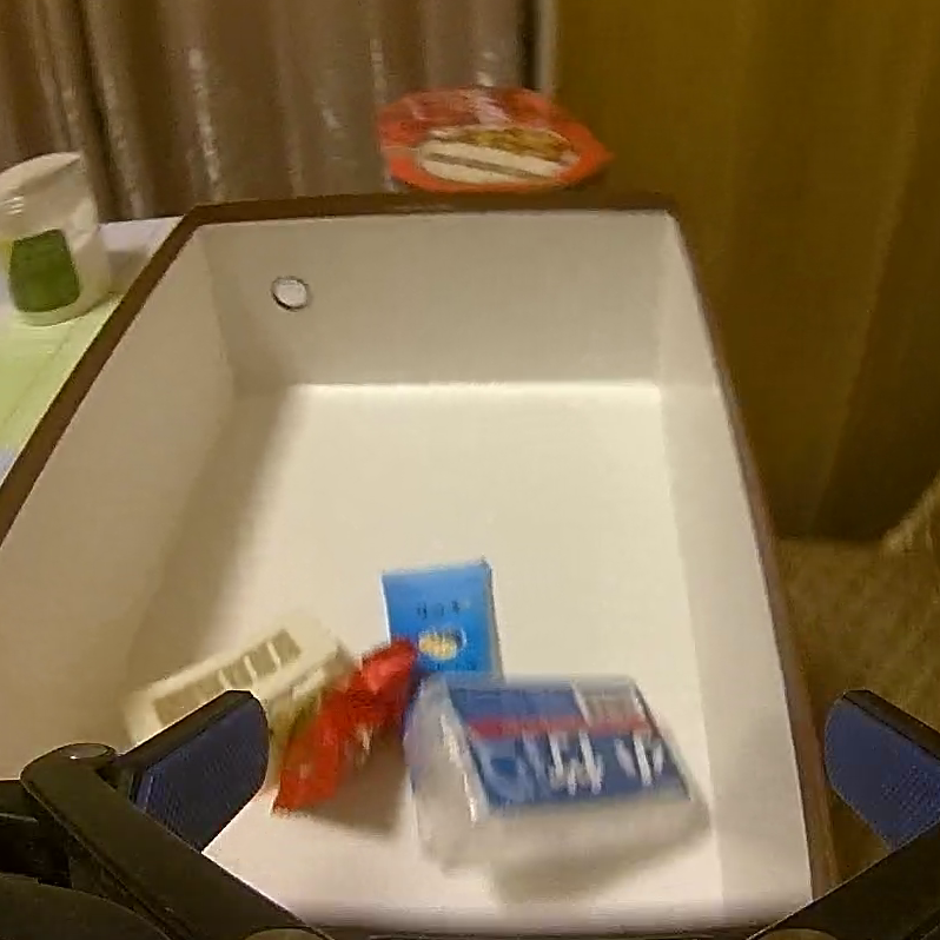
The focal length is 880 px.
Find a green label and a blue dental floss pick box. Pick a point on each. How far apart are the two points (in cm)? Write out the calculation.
Green label: at (41, 269), depth ≈ 51.8 cm
Blue dental floss pick box: at (439, 609), depth ≈ 36.1 cm
Difference in the image plane ≈ 35.7 cm
Depth difference = 51.8 - 36.1 = 15.7 cm
Total distance = √(difference in the image plane² + depth difference²) = √(35.7² + 15.7²) = 39.0 cm
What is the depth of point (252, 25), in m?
1.343
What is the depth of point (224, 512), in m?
0.410
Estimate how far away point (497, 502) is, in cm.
41.7
